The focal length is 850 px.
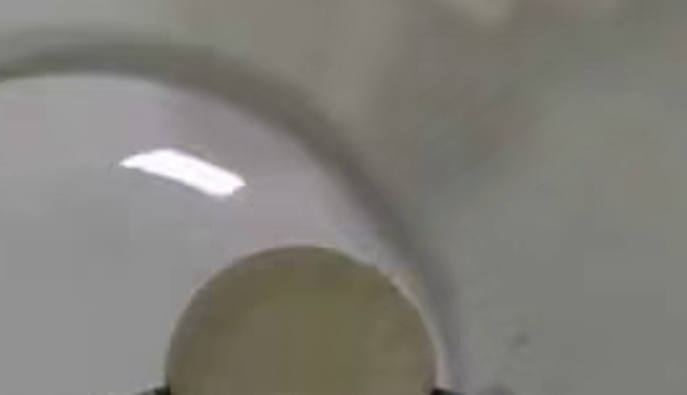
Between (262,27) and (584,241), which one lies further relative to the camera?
(584,241)

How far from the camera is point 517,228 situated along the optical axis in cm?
45.2

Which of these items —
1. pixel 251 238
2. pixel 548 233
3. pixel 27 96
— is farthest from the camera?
pixel 548 233

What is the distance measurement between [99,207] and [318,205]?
0.10m

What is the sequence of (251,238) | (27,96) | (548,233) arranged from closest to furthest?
(27,96), (251,238), (548,233)

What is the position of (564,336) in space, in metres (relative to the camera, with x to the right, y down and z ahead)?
(0.117, 0.075, 0.464)

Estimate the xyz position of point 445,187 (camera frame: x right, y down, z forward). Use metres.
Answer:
(0.050, -0.005, 0.438)

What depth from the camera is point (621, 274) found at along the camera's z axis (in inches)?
18.61

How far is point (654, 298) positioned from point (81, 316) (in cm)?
30.7

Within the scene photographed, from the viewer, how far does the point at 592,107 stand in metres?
0.46

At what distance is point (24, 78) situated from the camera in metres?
0.36

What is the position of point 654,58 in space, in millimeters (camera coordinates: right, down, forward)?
(166, -75, 473)

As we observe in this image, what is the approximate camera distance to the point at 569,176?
1.507 feet

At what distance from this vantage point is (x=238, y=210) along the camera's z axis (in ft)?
1.28

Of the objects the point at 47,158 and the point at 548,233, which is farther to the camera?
the point at 548,233

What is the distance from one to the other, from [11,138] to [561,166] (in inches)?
10.92

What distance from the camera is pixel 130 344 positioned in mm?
386

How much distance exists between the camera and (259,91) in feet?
1.33

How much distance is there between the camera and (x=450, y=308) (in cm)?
44.3

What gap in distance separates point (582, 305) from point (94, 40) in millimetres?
288

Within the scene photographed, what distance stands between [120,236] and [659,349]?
0.989 ft

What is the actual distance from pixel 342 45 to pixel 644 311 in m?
0.22
